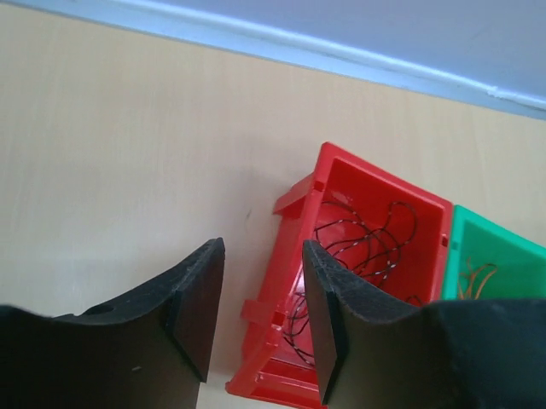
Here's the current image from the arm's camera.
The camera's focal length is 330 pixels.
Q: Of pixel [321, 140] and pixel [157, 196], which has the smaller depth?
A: pixel [157, 196]
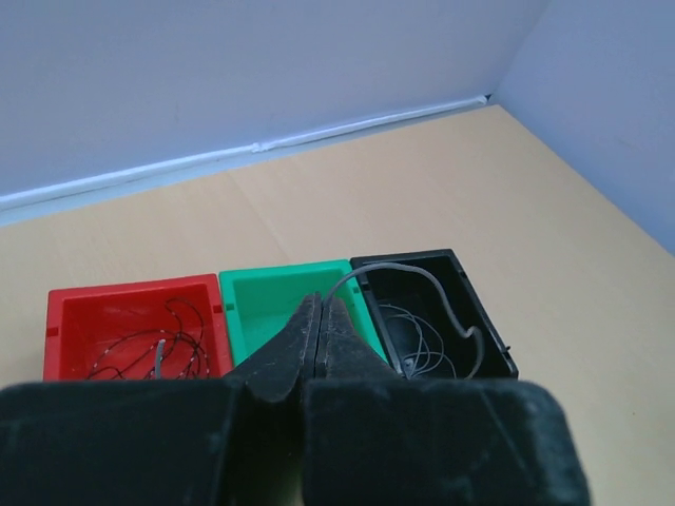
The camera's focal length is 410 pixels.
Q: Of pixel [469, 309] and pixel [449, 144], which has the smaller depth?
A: pixel [469, 309]
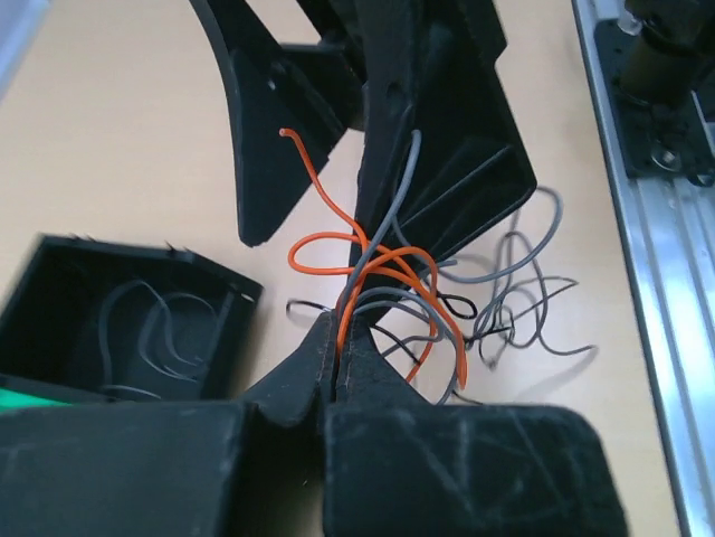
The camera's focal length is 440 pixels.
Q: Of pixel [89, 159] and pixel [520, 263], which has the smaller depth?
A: pixel [520, 263]
